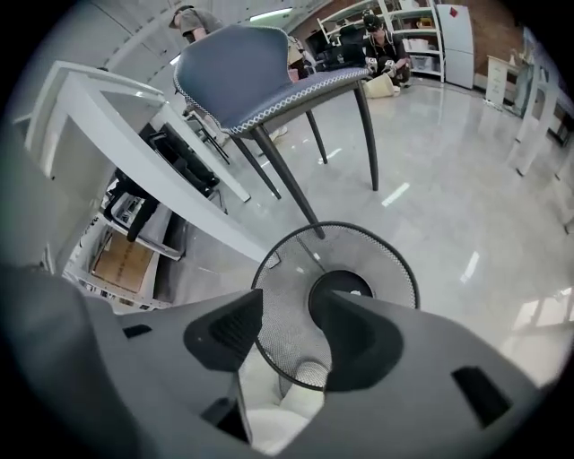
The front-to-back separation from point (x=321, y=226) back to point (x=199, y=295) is 16.5 inches.
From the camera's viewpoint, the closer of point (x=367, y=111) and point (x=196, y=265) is point (x=367, y=111).
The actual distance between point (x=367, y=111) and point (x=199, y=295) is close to 43.4 inches.
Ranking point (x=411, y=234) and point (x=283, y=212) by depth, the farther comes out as point (x=283, y=212).
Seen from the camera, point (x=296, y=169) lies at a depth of 31.1 inches.
